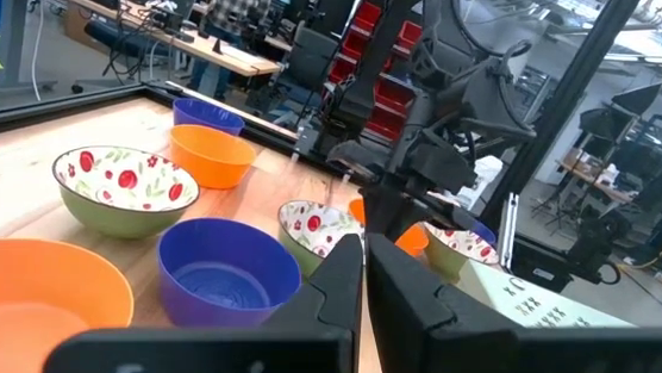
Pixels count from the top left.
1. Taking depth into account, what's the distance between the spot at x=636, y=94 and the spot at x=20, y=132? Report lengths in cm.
approx. 465.6 cm
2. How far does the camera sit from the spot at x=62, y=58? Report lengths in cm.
approx. 304.5 cm
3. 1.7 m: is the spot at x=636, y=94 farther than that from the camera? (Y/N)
Y
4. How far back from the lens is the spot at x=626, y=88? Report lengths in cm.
approx. 408.3 cm
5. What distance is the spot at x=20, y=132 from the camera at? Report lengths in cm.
approx. 44.1 cm
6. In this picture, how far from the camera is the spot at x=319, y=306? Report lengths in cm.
approx. 6.5 cm
